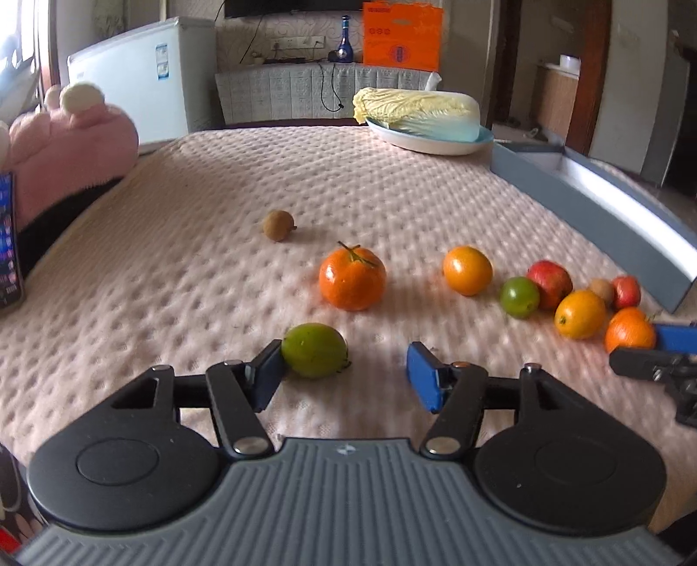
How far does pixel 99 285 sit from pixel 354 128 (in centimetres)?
45.9

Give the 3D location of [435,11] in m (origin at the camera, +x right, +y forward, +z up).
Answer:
(0.445, 1.198, 1.324)

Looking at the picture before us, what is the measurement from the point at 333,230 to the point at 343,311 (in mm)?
92

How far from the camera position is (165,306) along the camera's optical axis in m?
0.191

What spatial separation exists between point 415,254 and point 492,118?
2308 millimetres

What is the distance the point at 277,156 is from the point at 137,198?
0.190 metres

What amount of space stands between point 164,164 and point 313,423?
424 mm

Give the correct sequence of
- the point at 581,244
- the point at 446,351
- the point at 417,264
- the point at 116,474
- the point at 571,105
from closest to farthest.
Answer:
the point at 116,474 < the point at 446,351 < the point at 417,264 < the point at 581,244 < the point at 571,105

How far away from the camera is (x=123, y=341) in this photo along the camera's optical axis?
0.163 meters

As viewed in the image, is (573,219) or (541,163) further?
(541,163)

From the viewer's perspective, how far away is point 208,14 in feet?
4.961

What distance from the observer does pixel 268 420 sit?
5.39 inches

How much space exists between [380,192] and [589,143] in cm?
278.7

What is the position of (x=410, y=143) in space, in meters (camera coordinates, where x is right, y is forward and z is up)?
(0.084, 0.408, 0.175)

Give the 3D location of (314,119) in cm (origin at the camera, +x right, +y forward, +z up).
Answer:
(-18.5, 167.3, 86.0)

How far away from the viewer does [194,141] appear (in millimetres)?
479

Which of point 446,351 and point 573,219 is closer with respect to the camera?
point 446,351

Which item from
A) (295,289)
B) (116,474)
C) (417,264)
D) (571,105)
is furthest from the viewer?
(571,105)

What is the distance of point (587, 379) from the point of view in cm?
15.0

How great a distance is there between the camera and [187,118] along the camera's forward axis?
1451 mm

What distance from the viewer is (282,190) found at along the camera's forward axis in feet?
1.064

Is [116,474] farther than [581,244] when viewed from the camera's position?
No

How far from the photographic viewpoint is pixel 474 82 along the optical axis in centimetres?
181.1
